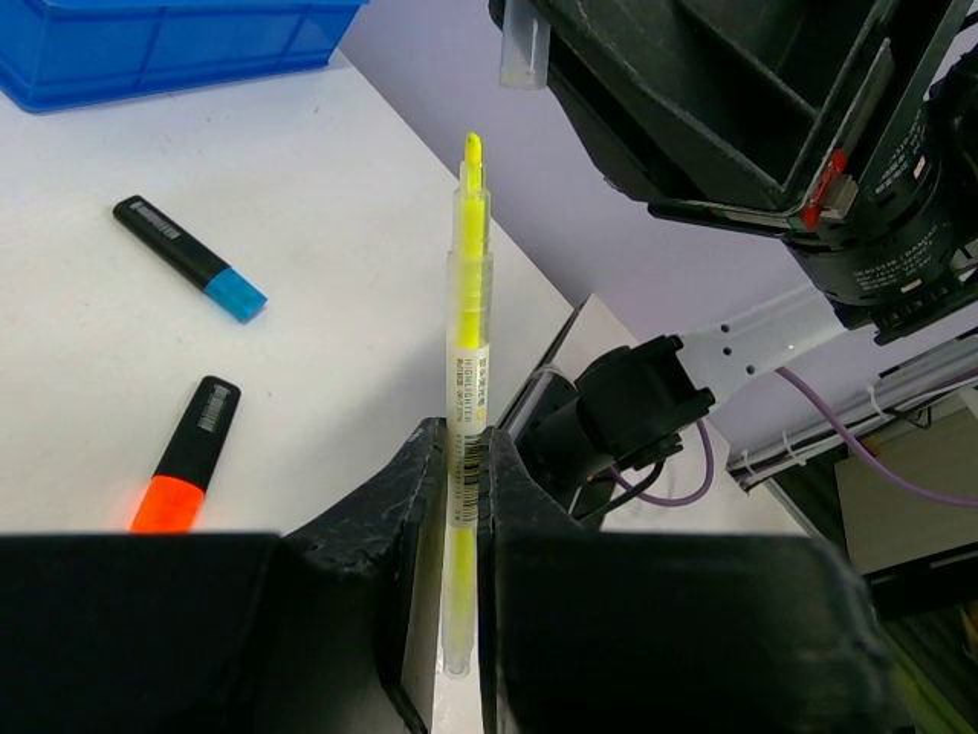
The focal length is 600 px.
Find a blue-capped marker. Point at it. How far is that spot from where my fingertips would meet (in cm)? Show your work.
Where the fingertips would meet: pixel (464, 439), depth: about 14.9 cm
Blue-capped marker: pixel (191, 262), depth: about 38.4 cm
Ahead = object depth - fingertip depth = 38.4 - 14.9 = 23.5 cm
Right of the fingertips: about -18.5 cm
Down from the fingertips: about -8.8 cm
Straight-line distance = sqrt(ahead^2 + right^2 + down^2) = sqrt(23.5^2 + (-18.5)^2 + (-8.8)^2) = 31.2 cm
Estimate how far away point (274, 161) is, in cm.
50.7
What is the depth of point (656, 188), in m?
0.161
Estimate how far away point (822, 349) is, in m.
0.671
